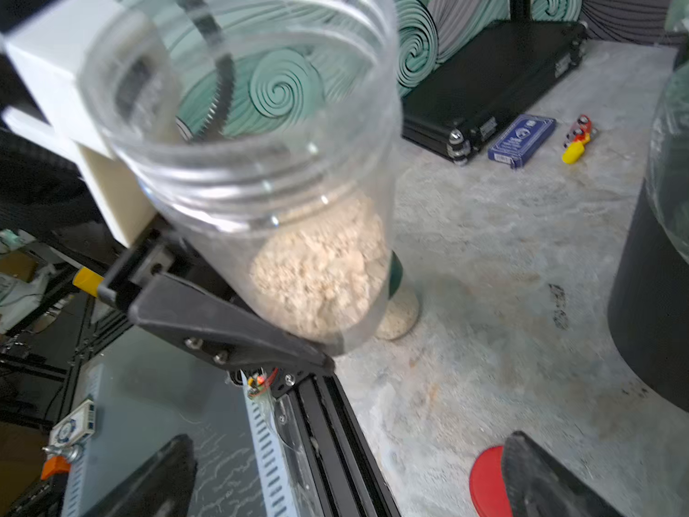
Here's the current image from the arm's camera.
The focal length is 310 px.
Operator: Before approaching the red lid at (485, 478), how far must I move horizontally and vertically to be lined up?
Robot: Right by 13.3 centimetres, down by 20.2 centimetres
